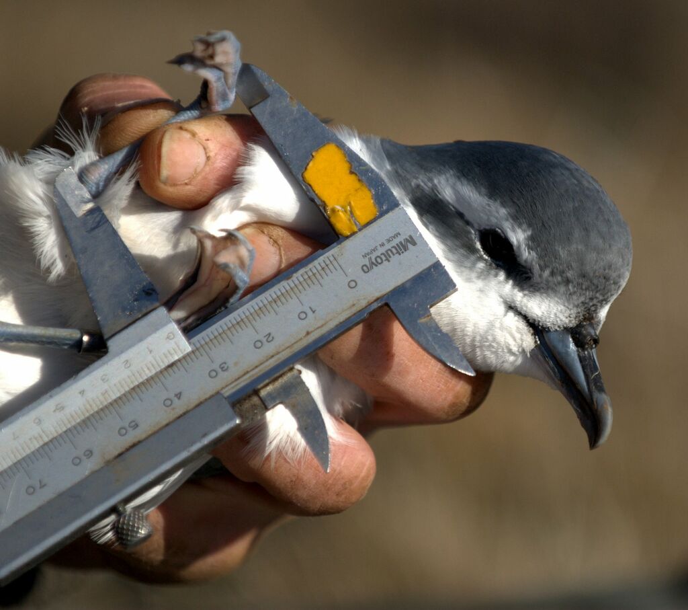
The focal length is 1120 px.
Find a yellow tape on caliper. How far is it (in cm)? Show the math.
Pixel: (339, 189)
Opposite edges: (317, 149), (357, 229)
Span in pixels = √((357 - 317)² + (229 - 149)²) = 89 px
Physical span ≈ 1.7 cm
Distance = focal length · physical span / span in pixels = 1120 · 1.7 / 89 = 21.4 cm
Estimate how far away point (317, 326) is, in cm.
19.7
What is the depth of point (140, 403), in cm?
19.2
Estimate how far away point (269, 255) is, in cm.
21.1
